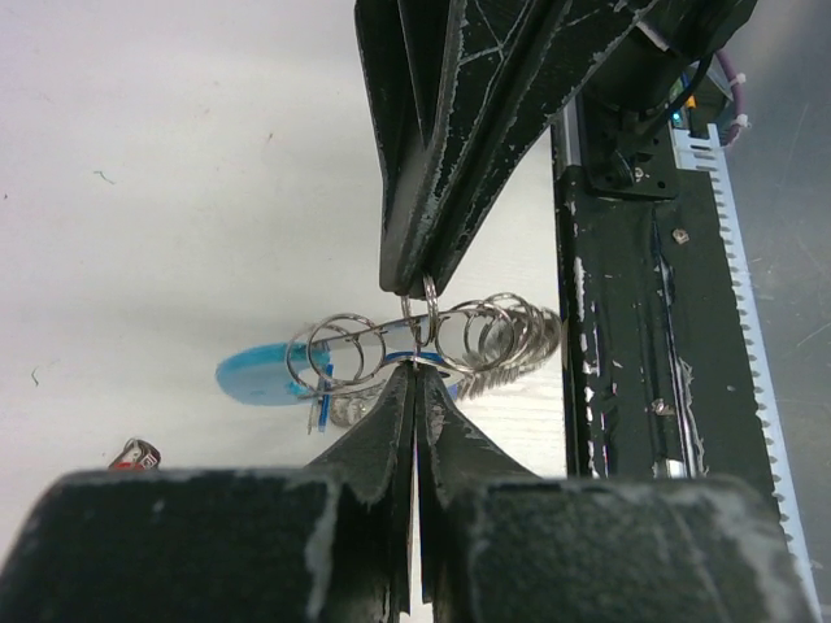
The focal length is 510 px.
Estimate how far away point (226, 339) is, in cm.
29.9
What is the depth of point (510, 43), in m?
0.089
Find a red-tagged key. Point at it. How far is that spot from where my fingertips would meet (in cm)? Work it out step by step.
Where the fingertips would meet: at (415, 376), depth ~ 14.9 cm
Red-tagged key: at (139, 457), depth ~ 26.7 cm
Forward = object depth - fingertip depth = 26.7 - 14.9 = 11.8 cm
Right of the fingertips ~ -14.9 cm
Down from the fingertips ~ 5.9 cm
Total distance = sqrt(forward**2 + right**2 + down**2) = sqrt(11.8**2 + (-14.9)**2 + 5.9**2) = 19.9 cm
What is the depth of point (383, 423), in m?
0.099
